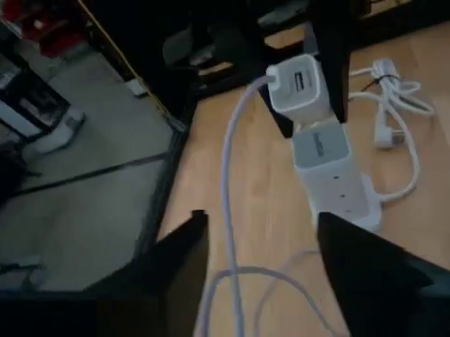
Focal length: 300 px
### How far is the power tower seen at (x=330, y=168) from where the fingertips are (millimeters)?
Roughly 223 mm.

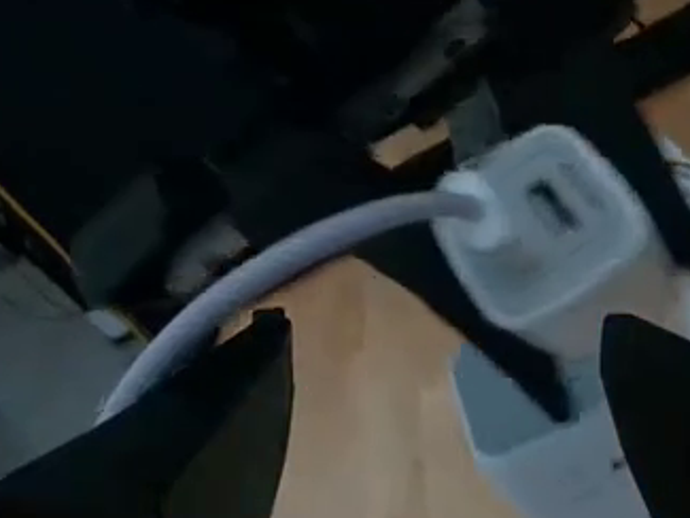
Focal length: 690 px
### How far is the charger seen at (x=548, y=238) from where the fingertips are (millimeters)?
Roughly 34 mm.

